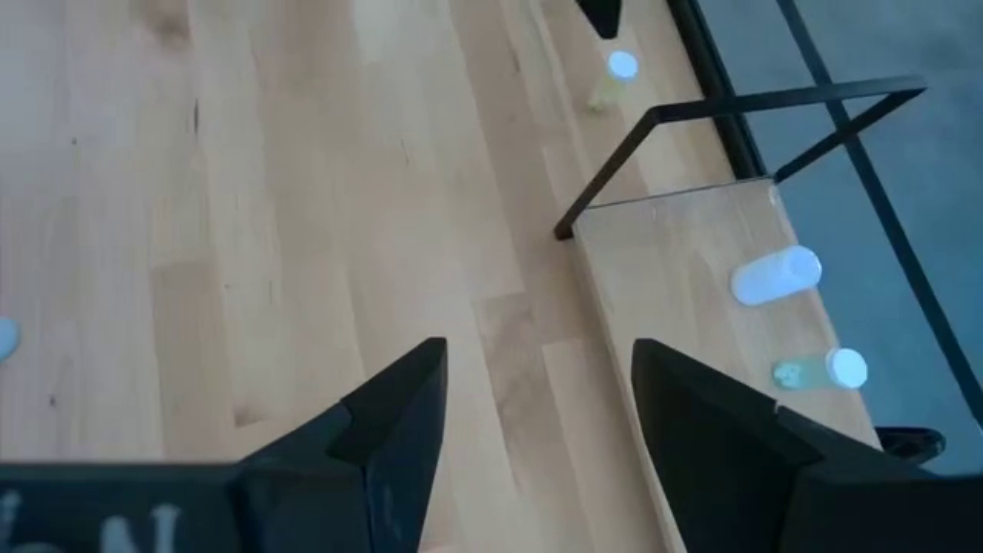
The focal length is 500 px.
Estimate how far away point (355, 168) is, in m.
0.425
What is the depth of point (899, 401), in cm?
143.2
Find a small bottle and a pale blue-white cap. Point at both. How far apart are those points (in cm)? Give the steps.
Small bottle: at (784, 274), depth ≈ 35.9 cm
Pale blue-white cap: at (622, 63), depth ≈ 43.0 cm
Difference in the image plane ≈ 20.6 cm
Depth difference = 43.0 − 35.9 = 7.1 cm
Total distance = √(difference in the image plane² + depth difference²) = √(20.6² + 7.1²) = 21.8 cm
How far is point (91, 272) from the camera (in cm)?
36.5
